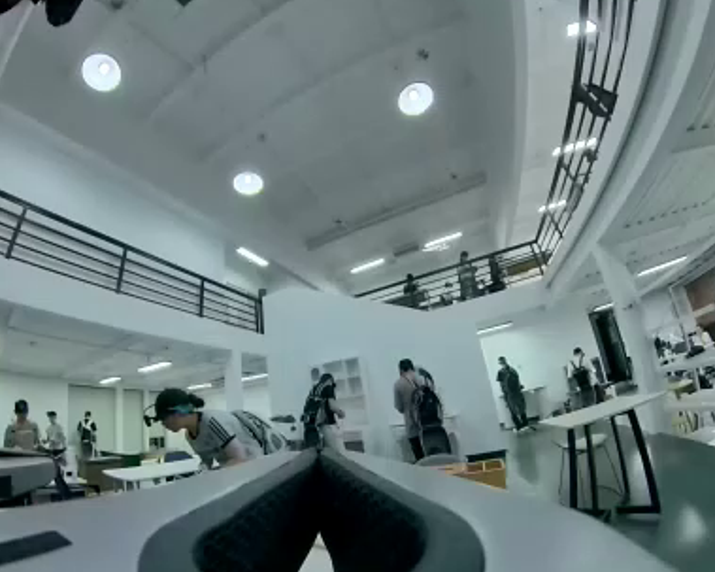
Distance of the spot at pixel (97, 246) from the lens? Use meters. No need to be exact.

about 3.08 meters

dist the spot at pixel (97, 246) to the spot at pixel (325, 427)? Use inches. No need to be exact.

about 161 inches

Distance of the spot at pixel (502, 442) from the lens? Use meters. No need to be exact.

about 3.56 meters

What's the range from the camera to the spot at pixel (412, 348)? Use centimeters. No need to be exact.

about 452 centimeters

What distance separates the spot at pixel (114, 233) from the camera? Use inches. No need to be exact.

about 137 inches

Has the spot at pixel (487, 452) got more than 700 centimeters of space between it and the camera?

no

